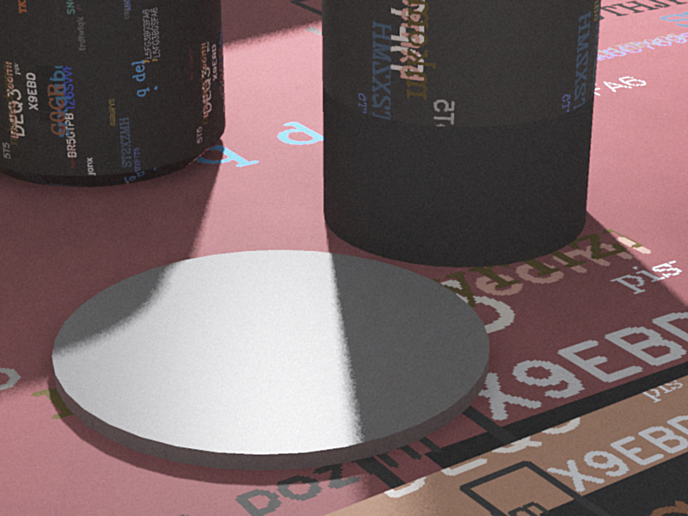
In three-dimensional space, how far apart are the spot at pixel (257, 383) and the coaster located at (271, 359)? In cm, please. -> A string stretched from the spot at pixel (257, 383) to the coaster located at (271, 359) would measure 1.1 cm.
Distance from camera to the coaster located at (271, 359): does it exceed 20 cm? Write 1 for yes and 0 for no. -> 1
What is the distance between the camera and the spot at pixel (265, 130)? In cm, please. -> The range from the camera to the spot at pixel (265, 130) is 51.5 cm.
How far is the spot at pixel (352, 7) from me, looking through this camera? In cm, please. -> The distance from the camera to the spot at pixel (352, 7) is 40.1 cm.
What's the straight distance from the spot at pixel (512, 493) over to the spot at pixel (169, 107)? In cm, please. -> Between the spot at pixel (512, 493) and the spot at pixel (169, 107), the distance is 27.4 cm.
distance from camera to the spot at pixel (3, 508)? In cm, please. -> As far as I can tell, the spot at pixel (3, 508) is 31.1 cm from the camera.
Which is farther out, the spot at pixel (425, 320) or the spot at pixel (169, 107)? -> As for the spot at pixel (425, 320) and the spot at pixel (169, 107), the farther away is the spot at pixel (169, 107).
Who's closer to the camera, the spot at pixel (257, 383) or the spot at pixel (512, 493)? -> Of the spot at pixel (257, 383) and the spot at pixel (512, 493), the camera is closer to the spot at pixel (512, 493).
